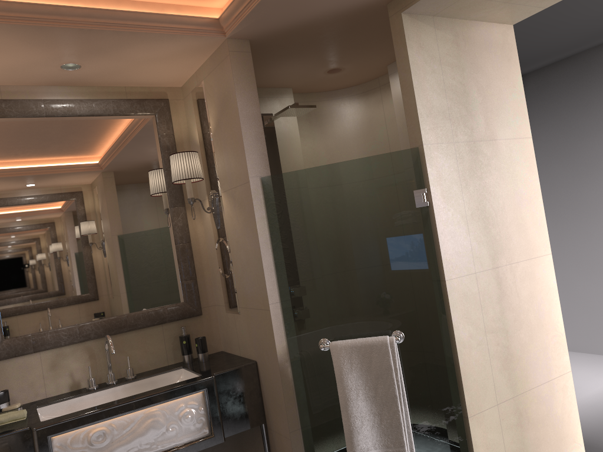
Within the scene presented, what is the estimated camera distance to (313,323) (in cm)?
527

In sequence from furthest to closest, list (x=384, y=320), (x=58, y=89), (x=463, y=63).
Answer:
(x=384, y=320)
(x=58, y=89)
(x=463, y=63)

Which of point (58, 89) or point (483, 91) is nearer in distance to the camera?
point (483, 91)

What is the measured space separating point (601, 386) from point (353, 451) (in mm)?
2552

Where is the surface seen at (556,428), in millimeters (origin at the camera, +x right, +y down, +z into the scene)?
(1311, 1042, 2682)

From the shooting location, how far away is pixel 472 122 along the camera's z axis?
259 cm

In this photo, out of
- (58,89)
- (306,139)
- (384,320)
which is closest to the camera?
(58,89)

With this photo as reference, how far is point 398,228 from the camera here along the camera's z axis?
5811mm

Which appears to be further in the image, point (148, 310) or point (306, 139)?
point (306, 139)

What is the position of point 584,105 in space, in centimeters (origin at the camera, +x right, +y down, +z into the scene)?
(244, -104, 450)

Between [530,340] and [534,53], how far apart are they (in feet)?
8.84

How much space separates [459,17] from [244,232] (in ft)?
5.00

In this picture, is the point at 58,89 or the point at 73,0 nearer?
the point at 73,0

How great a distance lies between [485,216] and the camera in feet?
8.42

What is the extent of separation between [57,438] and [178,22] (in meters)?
1.93

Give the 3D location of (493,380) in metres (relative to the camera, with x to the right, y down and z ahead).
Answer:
(0.91, 0.74, 2.48)

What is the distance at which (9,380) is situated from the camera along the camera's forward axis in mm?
2617

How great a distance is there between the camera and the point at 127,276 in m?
2.93

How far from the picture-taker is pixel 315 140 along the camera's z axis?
3813 millimetres

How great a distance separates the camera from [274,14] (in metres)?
2.40

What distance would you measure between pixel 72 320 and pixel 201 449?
96cm

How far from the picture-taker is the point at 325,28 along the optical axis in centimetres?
266

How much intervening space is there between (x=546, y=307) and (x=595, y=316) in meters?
2.38
